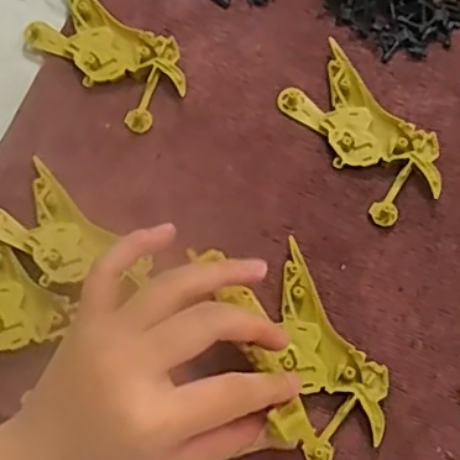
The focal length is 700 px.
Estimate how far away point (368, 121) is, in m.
0.38
